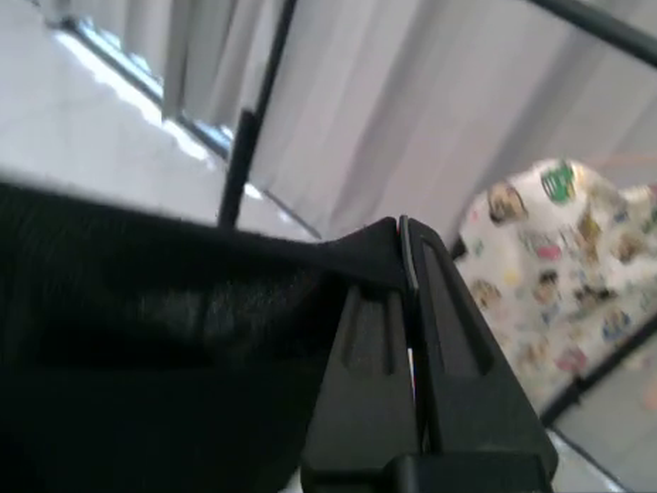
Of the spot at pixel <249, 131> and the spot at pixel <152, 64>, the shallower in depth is the spot at pixel <249, 131>.
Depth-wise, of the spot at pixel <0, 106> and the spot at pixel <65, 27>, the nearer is the spot at pixel <0, 106>.
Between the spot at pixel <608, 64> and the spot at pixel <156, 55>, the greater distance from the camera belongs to the spot at pixel <156, 55>.
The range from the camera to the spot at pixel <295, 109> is 6 feet.
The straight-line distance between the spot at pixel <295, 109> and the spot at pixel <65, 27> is 5 feet.
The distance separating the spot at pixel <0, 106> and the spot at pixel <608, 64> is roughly 7 feet.
